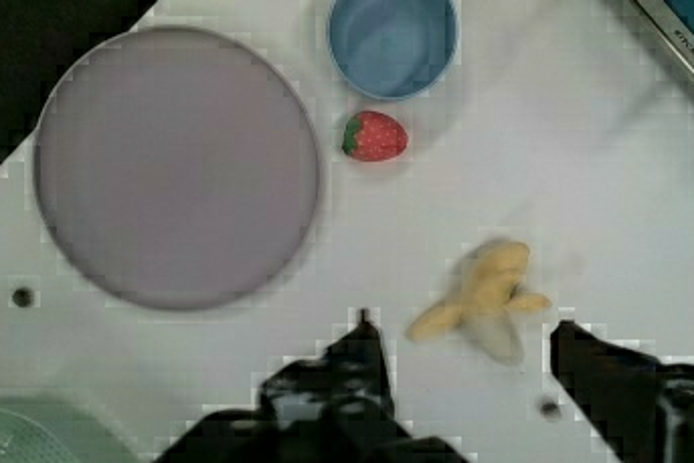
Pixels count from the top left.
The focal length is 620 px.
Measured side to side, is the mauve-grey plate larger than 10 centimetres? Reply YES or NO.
YES

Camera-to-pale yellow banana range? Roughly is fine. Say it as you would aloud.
Fifty-eight centimetres

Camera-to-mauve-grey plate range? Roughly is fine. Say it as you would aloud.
Fifty-seven centimetres

